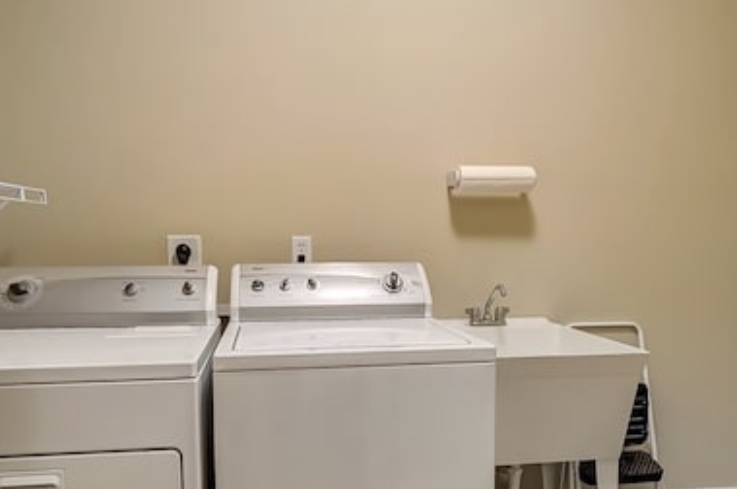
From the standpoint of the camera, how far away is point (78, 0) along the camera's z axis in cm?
193

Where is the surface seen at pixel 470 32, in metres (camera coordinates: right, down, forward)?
(0.37, -0.77, 2.16)

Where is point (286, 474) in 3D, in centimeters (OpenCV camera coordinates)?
(-19, 52, 123)

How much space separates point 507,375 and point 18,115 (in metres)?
1.82

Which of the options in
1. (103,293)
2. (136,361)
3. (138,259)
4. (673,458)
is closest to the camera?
(136,361)

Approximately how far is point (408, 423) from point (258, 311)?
0.67 m

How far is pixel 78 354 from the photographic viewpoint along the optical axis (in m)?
1.26

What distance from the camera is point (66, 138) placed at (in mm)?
1929

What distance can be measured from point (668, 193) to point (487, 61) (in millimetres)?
883

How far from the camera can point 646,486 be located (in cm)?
230

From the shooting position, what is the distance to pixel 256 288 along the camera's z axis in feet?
5.87

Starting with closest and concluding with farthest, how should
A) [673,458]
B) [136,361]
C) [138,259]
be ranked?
[136,361] → [138,259] → [673,458]

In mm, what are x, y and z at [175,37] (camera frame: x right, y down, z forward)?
(-675, -711, 1987)

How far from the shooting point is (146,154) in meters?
1.98

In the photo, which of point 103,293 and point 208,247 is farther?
point 208,247

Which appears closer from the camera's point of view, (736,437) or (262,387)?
(262,387)

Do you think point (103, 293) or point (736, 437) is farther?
point (736, 437)

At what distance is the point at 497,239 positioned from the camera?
86.2 inches

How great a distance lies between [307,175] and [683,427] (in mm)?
1834

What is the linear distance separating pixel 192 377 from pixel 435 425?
0.57m

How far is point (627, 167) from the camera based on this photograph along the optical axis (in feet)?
7.45

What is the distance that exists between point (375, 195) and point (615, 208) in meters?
0.95

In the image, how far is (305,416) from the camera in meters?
1.25
